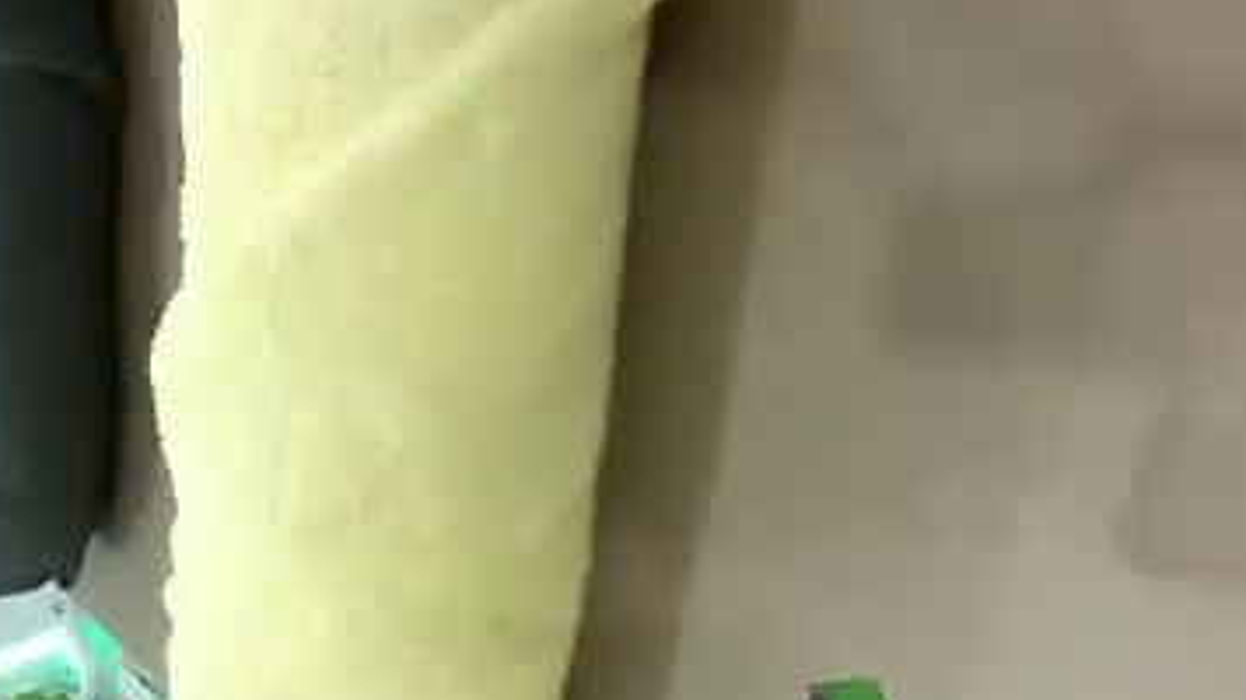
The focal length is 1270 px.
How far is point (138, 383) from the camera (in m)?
0.36
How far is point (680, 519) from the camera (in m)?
0.23
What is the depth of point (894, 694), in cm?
20.3
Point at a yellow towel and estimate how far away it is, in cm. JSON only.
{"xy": [414, 8], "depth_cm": 17.1}
